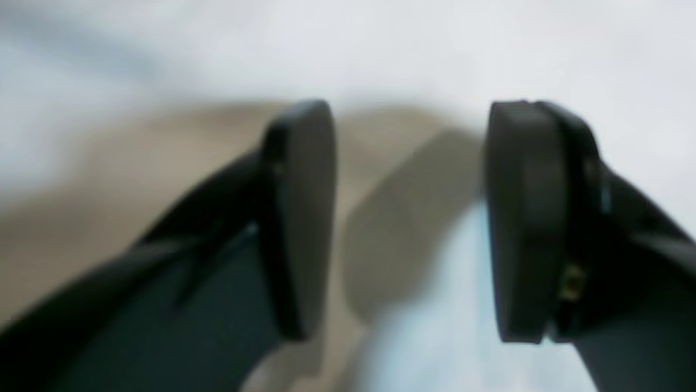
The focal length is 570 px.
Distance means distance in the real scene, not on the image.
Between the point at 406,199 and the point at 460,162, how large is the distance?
18mm

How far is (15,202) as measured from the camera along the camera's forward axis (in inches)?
5.39

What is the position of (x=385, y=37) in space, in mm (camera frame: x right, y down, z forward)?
(11, -44, 155)

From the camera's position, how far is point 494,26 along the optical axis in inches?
6.33

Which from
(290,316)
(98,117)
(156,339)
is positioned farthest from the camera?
(98,117)

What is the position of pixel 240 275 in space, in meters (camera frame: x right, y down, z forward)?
(-0.015, 0.012, 0.088)

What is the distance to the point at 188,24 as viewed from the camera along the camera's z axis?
0.15 meters

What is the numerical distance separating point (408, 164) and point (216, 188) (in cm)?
6.8

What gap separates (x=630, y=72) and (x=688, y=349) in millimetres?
123

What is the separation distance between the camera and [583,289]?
0.288 feet

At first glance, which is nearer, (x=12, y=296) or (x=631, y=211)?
(x=631, y=211)

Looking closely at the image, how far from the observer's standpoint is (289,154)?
96mm

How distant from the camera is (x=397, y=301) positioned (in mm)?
143

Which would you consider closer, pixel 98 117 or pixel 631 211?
pixel 631 211

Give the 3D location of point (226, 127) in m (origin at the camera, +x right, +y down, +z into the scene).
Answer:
(-0.029, -0.017, 0.144)

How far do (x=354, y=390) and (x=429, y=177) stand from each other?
0.06 meters

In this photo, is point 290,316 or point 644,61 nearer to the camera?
point 290,316

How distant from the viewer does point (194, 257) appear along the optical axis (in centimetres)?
7.8

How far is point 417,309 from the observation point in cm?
14.3

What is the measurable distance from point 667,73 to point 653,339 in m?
0.12

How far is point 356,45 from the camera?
0.15m

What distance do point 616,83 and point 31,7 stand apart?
15.7 cm

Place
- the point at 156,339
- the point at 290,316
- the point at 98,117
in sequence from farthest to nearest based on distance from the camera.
1. the point at 98,117
2. the point at 290,316
3. the point at 156,339
